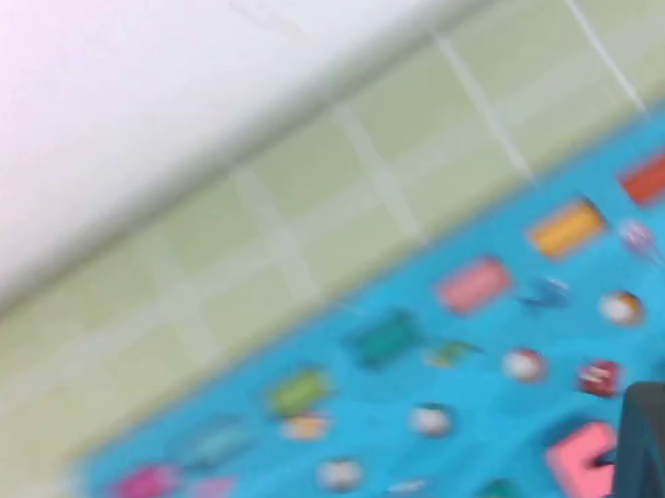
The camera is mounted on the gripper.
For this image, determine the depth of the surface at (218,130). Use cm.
36.6 centimetres

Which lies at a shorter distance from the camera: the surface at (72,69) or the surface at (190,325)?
the surface at (72,69)

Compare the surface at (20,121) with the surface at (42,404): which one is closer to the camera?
the surface at (20,121)

